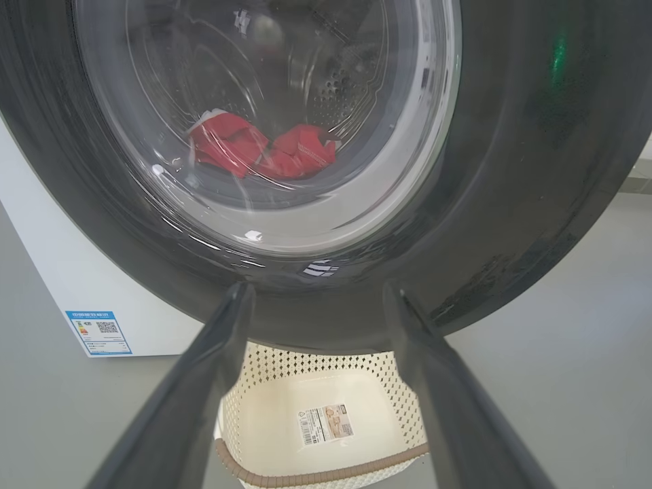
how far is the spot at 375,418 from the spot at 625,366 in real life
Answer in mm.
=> My estimate is 563 millimetres.
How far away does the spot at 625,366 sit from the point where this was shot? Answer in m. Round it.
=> 0.67 metres or so.
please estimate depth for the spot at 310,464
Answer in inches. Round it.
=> Its depth is about 18 inches.
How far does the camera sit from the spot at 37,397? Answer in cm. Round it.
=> Looks like 50 centimetres.
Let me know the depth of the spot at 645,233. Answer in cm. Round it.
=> Roughly 117 centimetres.
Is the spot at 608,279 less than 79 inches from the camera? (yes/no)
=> yes
